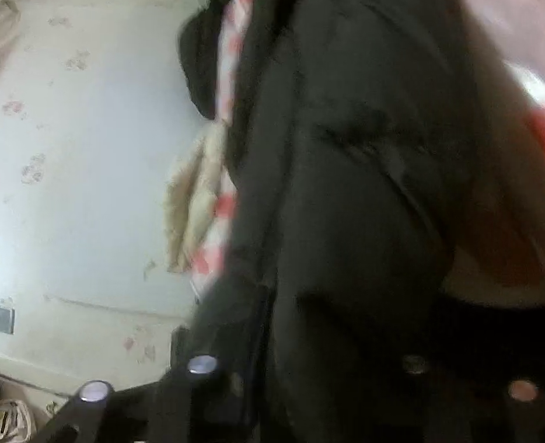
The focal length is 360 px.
1. depth of the point at (x=26, y=23) relative to the point at (x=116, y=201), how much more
Give it in millimetres. Tell me briefly.
It's 192 mm deeper.
2. Does the point at (x=112, y=108) sit beyond the 2000 mm mark from the camera?
Nope
3. What is the distance between the camera and the point at (x=217, y=25) (millimetres)? Tell me briefly.
The point at (x=217, y=25) sits about 1088 mm away.
4. What's the distance to the point at (x=87, y=37) from the camera position (millimetres)? Tell me briefly.
It's 1351 mm away.
5. what depth is the point at (x=38, y=145) at
Give it in millimetres. Tell me briefly.
About 1163 mm.
6. Using depth, how far is the point at (x=212, y=241) from the point at (x=112, y=108) (millimetres)? Tell me briefly.
Roughly 836 mm in a straight line.
7. How far off is the point at (x=212, y=241) from whoever took this picture (millimetres)? Tell me briefly.
778 mm.
8. How much distance lies between the point at (x=116, y=201) and the point at (x=38, y=145), point to point (millimetres)? Tell me briefly.
About 443 mm.
